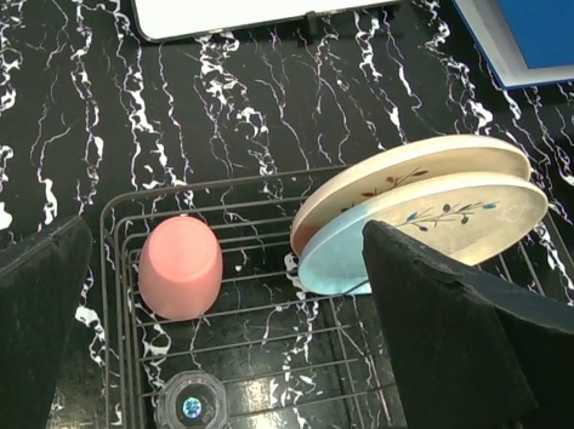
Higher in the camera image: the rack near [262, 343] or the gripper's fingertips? The gripper's fingertips.
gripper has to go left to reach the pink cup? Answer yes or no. Yes.
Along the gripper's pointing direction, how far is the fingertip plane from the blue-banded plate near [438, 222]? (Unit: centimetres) 13.1cm.
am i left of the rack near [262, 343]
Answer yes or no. Yes.
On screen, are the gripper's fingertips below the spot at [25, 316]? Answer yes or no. No.
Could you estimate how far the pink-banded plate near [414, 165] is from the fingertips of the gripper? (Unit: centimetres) 24.3cm.
